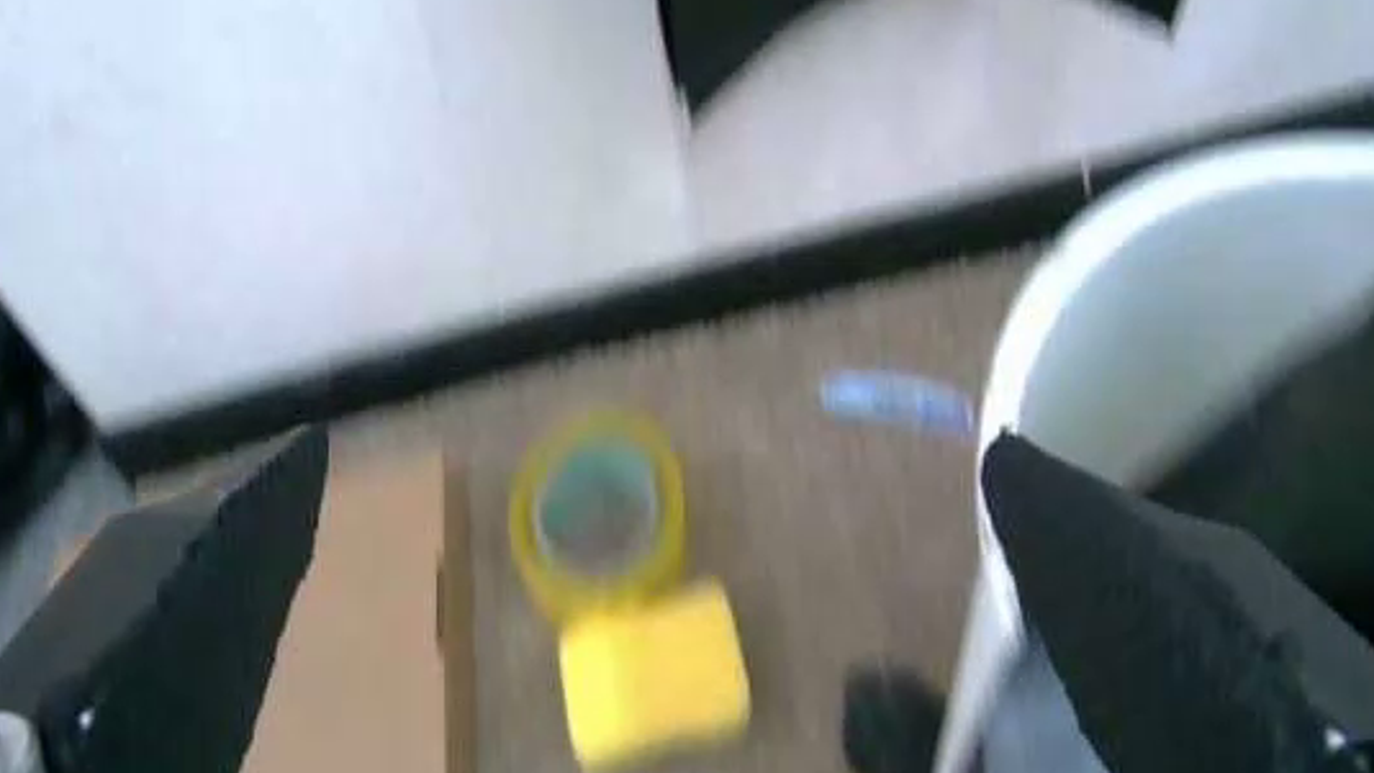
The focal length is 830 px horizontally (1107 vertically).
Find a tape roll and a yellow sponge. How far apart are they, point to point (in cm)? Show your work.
Tape roll: at (597, 504), depth ≈ 59.8 cm
Yellow sponge: at (653, 676), depth ≈ 51.9 cm
Offset in the image plane ≈ 8.4 cm
Depth offset = 59.8 - 51.9 = 7.9 cm
Distance = √(offset in the image plane² + depth offset²) = √(8.4² + 7.9²) = 11.5 cm
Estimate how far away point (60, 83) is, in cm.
48.5
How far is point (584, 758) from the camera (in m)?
0.509
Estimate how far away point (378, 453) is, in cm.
66.2
